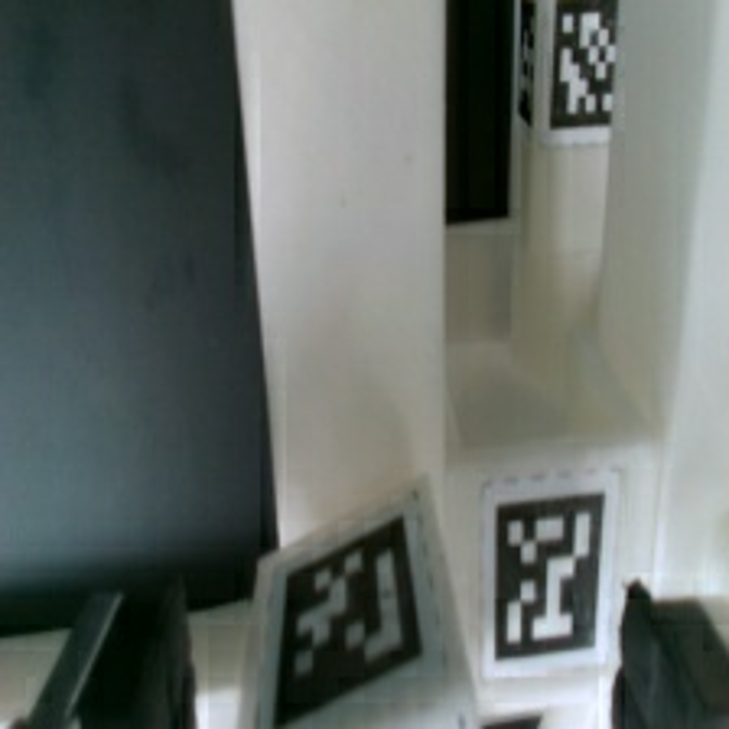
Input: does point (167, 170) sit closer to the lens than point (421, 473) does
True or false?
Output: false
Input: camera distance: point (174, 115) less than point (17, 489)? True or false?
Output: true
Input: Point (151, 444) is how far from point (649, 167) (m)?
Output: ~0.178 m
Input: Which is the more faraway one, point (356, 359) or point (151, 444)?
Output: point (151, 444)
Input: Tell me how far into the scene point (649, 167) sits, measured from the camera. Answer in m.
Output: ~0.104 m
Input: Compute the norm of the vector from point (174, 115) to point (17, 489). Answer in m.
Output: ~0.109 m
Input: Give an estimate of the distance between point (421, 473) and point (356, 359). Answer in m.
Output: ~0.018 m
